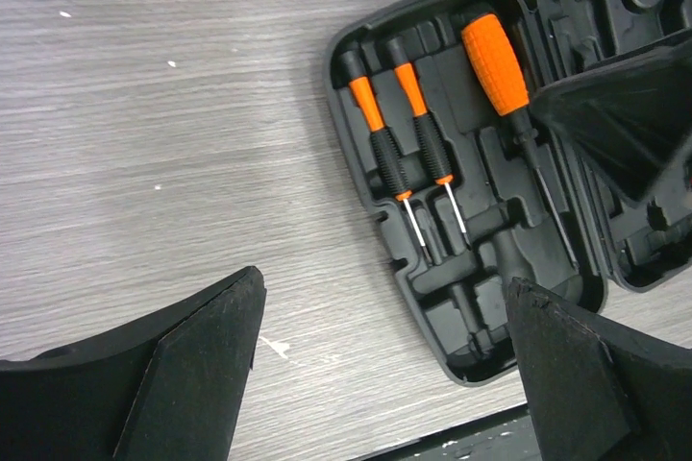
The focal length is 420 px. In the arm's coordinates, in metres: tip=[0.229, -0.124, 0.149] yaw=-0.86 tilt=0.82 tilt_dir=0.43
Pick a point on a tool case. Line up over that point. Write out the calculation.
Tool case: at (637, 240)
Going straight down, the gripper lands at: (331, 240)
Gap right in the image: about 0.249 m
Gap up in the image: about -0.008 m
Image right, in the arm's axes = (cos(yaw), sin(yaw)) = (cos(-0.86), sin(-0.86)) = (0.652, -0.758)
Image up, in the arm's axes = (-sin(yaw), cos(yaw)) = (0.758, 0.652)
Move = gap right * image right + gap up * image up = 0.249 * (0.652, -0.758) + (-0.008) * (0.758, 0.652) = (0.156, -0.194) m
Goal = tip + move = (0.229, -0.124) + (0.156, -0.194) = (0.385, -0.318) m
Distance to move = sqrt(0.156^2 + (-0.194)^2) = 0.249 m
Lined up before moving (within 0.02 m)? 0.249 >= 0.02, so no
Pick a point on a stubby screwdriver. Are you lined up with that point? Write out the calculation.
Stubby screwdriver: at (431, 143)
Going straight down, the gripper lands at: (331, 240)
Gap right in the image: about 0.061 m
Gap up in the image: about 0.063 m
Image right, in the arm's axes = (cos(yaw), sin(yaw)) = (cos(-0.86), sin(-0.86)) = (0.652, -0.758)
Image up, in the arm's axes = (-sin(yaw), cos(yaw)) = (0.758, 0.652)
Move = gap right * image right + gap up * image up = 0.061 * (0.652, -0.758) + 0.063 * (0.758, 0.652) = (0.088, -0.005) m
Goal = tip + move = (0.229, -0.124) + (0.088, -0.005) = (0.317, -0.129) m
Distance to move = sqrt(0.088^2 + (-0.005)^2) = 0.088 m
Lined up (within 0.02 m)? 0.088 >= 0.02, so no
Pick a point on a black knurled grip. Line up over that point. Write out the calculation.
Black knurled grip: at (383, 143)
Going straight down, the gripper lands at: (331, 240)
Gap right in the image: about 0.029 m
Gap up in the image: about 0.061 m
Image right, in the arm's axes = (cos(yaw), sin(yaw)) = (cos(-0.86), sin(-0.86)) = (0.652, -0.758)
Image up, in the arm's axes = (-sin(yaw), cos(yaw)) = (0.758, 0.652)
Move = gap right * image right + gap up * image up = 0.029 * (0.652, -0.758) + 0.061 * (0.758, 0.652) = (0.065, 0.018) m
Goal = tip + move = (0.229, -0.124) + (0.065, 0.018) = (0.294, -0.106) m
Distance to move = sqrt(0.065^2 + 0.018^2) = 0.067 m
Lined up before moving (within 0.02 m)? 0.067 >= 0.02, so no
